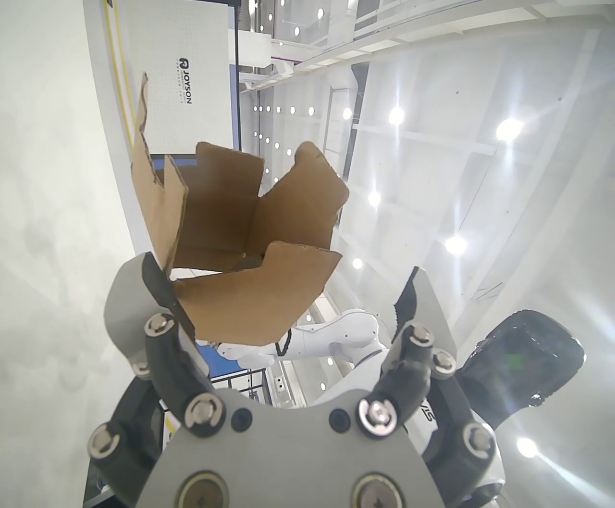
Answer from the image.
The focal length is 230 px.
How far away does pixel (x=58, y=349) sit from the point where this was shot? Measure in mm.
250 millimeters, roughly.

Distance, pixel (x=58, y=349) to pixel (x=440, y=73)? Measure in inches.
About 209.5 inches, straight-line.

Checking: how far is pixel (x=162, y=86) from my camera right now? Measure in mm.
Its depth is about 2207 millimeters.

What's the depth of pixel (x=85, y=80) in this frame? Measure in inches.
About 13.4 inches.

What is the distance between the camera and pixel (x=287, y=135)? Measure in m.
Depth: 7.147 meters.

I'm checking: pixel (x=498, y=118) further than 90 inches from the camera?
yes

